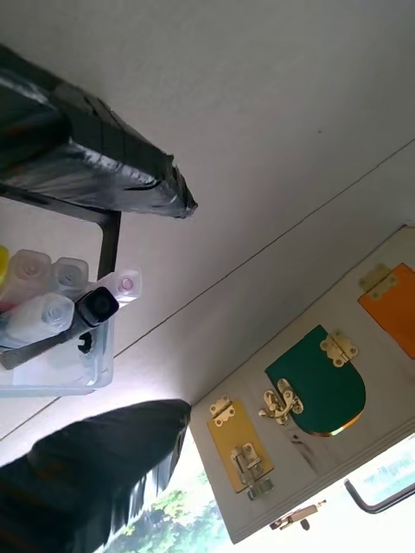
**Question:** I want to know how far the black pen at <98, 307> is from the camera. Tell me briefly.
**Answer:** 10.5 centimetres or so.

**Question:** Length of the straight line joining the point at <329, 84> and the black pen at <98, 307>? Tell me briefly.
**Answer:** I'd say 16.5 centimetres.

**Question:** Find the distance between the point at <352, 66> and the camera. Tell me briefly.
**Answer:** About 17.6 centimetres.

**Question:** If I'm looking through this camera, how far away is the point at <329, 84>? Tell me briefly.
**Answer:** Roughly 17.8 centimetres.

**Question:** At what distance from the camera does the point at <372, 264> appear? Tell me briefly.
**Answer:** The depth is 30.6 centimetres.

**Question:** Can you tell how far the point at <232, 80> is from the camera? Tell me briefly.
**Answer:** 15.8 centimetres.

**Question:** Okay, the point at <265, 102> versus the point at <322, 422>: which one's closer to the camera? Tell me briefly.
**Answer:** The point at <265, 102> sits closer.

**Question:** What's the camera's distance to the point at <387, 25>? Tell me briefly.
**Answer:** 16.9 centimetres.

